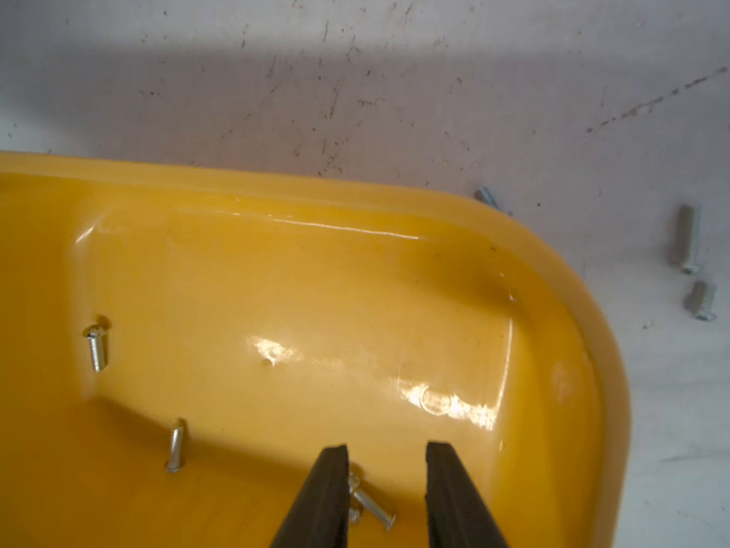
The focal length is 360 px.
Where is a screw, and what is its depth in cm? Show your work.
Position in the image: (95, 333)
Endpoints: (92, 325), (105, 367)
Size in the image = √((105 - 92)² + (367 - 325)²) = 44 px
Real size ≈ 2.3 cm
Distance from the camera = focal length · real size / size in the image = 360 · 2.3 / 44 = 18.8 cm
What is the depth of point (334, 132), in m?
0.15
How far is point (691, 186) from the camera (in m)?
0.13
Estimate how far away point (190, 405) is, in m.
0.19
